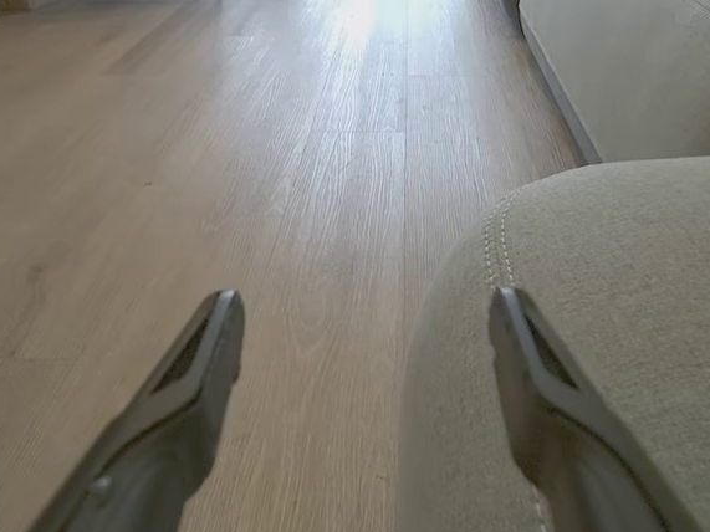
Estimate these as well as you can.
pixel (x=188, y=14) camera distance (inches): 74.1
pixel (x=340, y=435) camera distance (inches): 24.6
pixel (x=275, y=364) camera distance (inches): 27.7
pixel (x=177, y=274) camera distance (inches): 33.0
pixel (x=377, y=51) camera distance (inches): 60.5
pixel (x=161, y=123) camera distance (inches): 48.8
